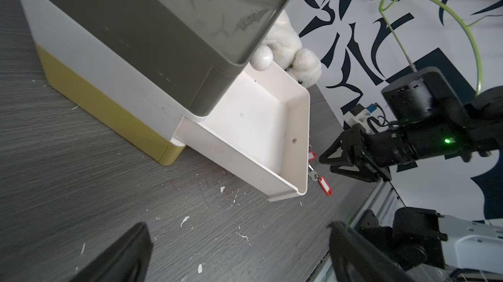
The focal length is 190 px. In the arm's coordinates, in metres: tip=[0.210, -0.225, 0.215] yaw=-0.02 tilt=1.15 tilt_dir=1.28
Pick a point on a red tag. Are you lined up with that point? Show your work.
Red tag: pixel (323, 182)
Spot straight below the gripper: (154, 253)
Offset right in the image ≈ 0.357 m
Offset up in the image ≈ 0.143 m
Image right, in the arm's axes = (cos(yaw), sin(yaw)) = (cos(-0.02), sin(-0.02)) = (1.000, -0.020)
Image up, in the arm's axes = (-sin(yaw), cos(yaw)) = (0.020, 1.000)
Move = offset right × image right + offset up × image up = 0.357 × (1.000, -0.020) + 0.143 × (0.020, 1.000) = (0.360, 0.136) m
Goal = tip + move = (0.210, -0.225) + (0.360, 0.136) = (0.570, -0.089) m
Length of the move = √(0.360² + 0.136²) = 0.385 m
Lined up (within 0.02 m)? 0.385 ≥ 0.02, so no
